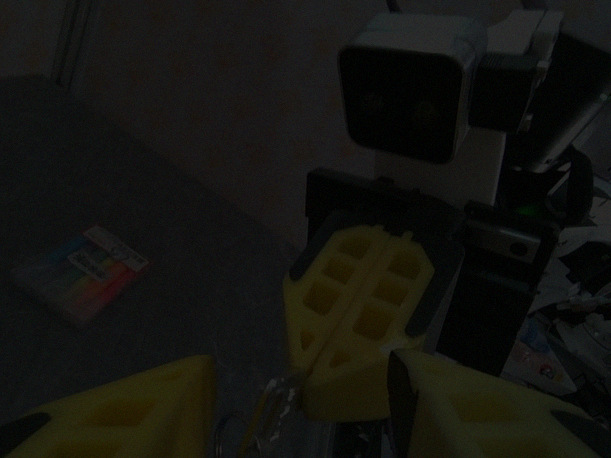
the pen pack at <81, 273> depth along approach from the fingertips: 299 millimeters
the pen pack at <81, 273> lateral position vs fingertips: left 263 millimeters
